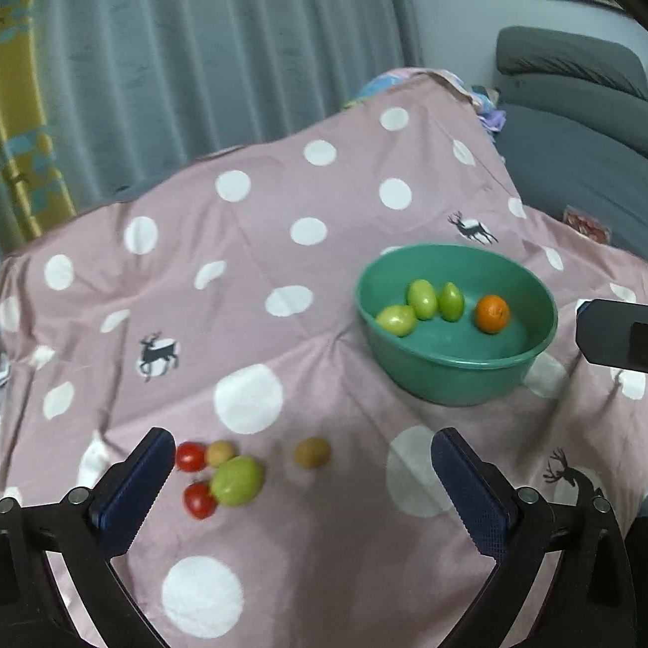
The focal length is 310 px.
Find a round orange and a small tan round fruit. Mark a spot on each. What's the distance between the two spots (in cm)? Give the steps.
Round orange: pixel (491, 309), depth ~ 29.9 cm
Small tan round fruit: pixel (313, 451), depth ~ 23.5 cm
Offset in the image plane ~ 23.7 cm
Depth offset = 29.9 - 23.5 = 6.4 cm
Straight-line distance = sqrt(offset in the image plane**2 + depth offset**2) = sqrt(23.7**2 + 6.4**2) = 24.5 cm
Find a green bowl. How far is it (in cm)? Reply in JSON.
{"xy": [446, 363], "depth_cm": 20.1}
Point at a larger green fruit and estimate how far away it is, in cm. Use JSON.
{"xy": [236, 482], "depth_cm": 21.5}
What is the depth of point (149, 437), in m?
0.092
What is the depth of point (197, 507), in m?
0.209
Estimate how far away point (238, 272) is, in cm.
49.8
